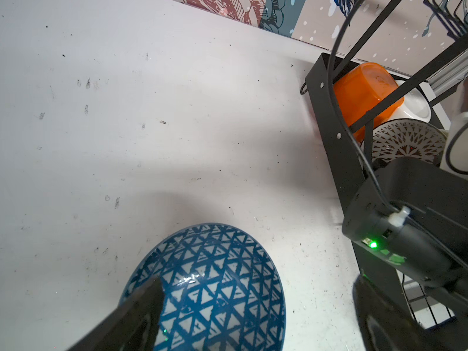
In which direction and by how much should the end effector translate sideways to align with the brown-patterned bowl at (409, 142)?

229 millimeters to the right to line up with the brown-patterned bowl at (409, 142).

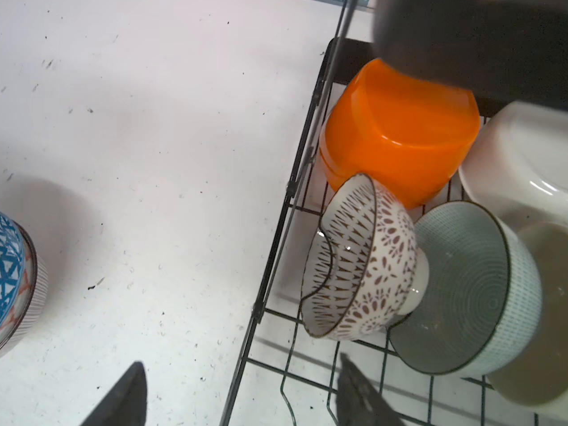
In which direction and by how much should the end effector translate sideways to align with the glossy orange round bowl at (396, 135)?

110 millimeters to the right to line up with the glossy orange round bowl at (396, 135).

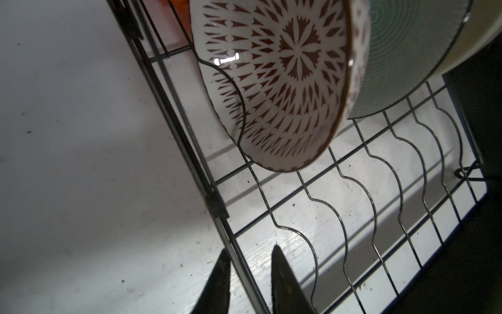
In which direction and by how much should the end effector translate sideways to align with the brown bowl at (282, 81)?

24 millimeters to the right to line up with the brown bowl at (282, 81).

